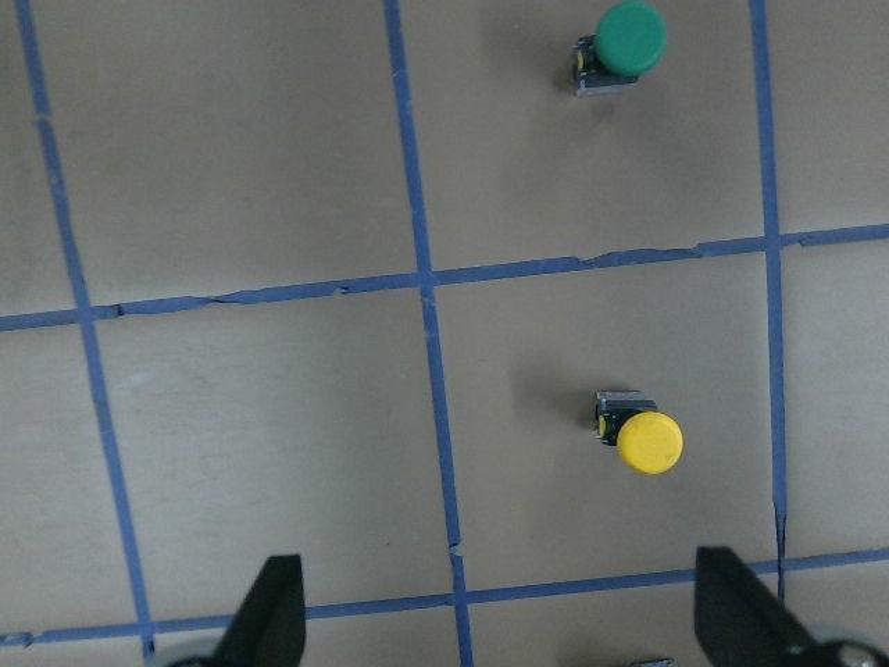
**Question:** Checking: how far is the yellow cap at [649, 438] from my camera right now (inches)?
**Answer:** 15.0

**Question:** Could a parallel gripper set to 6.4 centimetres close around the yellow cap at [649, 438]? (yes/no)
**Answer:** Yes.

